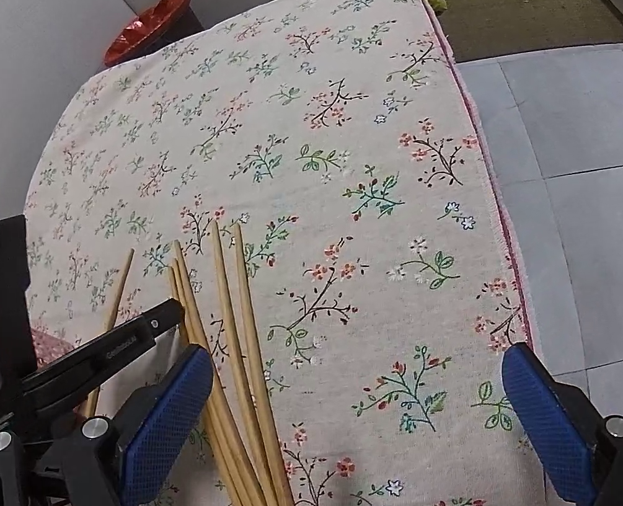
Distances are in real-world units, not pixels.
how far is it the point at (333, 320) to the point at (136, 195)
Around 27.3 centimeters, point to point.
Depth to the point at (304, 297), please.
Close to 23.8 centimeters.
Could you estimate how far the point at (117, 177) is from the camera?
About 41.2 centimeters from the camera.
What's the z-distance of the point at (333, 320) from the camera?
Roughly 22.3 centimeters.
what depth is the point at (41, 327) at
38.7 centimeters.
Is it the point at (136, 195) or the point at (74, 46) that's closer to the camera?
Going with the point at (136, 195).
